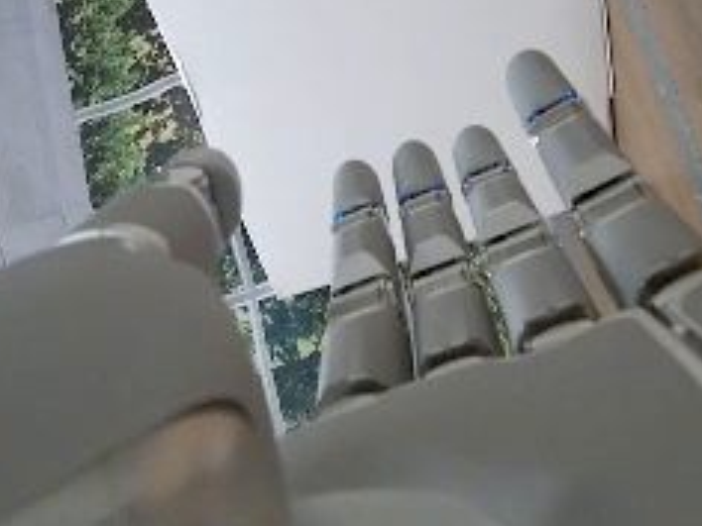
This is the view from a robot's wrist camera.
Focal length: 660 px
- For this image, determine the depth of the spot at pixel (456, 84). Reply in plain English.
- Depth: 12.4 in.
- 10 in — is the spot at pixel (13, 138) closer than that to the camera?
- no
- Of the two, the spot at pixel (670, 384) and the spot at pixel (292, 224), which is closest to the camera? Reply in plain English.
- Closer: the spot at pixel (670, 384)
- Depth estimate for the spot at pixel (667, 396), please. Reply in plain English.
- Around 2.5 in.
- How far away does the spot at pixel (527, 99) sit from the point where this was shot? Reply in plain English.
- 6.2 in.
